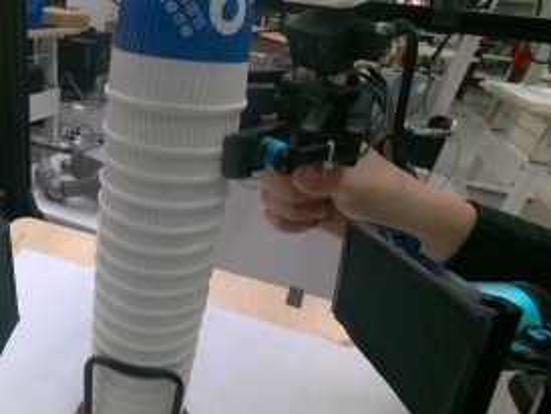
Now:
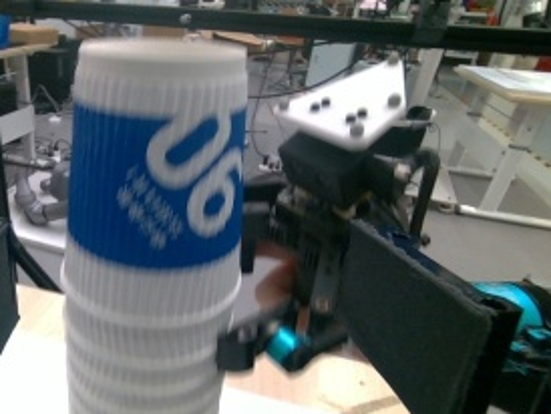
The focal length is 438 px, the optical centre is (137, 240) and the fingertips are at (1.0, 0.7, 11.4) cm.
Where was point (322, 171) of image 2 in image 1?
[319, 36]
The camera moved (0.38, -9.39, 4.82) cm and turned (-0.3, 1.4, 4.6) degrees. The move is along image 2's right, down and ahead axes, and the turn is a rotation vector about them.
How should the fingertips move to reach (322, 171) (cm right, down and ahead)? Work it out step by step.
Match in image 1: (319, 36)
Lens distortion: small
With the camera's turn undone = (319, 36) rotated by (0.3, -1.4, -4.6) degrees = (290, 22)
Parallax in y = 22 − 171 = -149 px
Pixels from centre = 22 − 240 = -218 px
Depth = (focal length × move down − pixels from centre × move ahead) / parallax = (438 × (-9.39) − (-218) × 4.82) / (-149) = (-4112.82 − (-1050.76)) / (-149) = -3062.06 / (-149) = 20.6 cm
Right of the camera = (x − centre x) × depth / focal length = (322 − 137) × 20.6 / 438 = 8.7 cm
Down from the camera = (y − centre y) × depth / focal length = (171 − 240) × 20.6 / 438 = -3.2 cm
Offset = (right, down, depth) − fingertips = (8.7, -3.2, 20.6) − (1.0, 0.7, 11.4) = (7.7, -3.9, 9.2) cm
Between the fingers? no
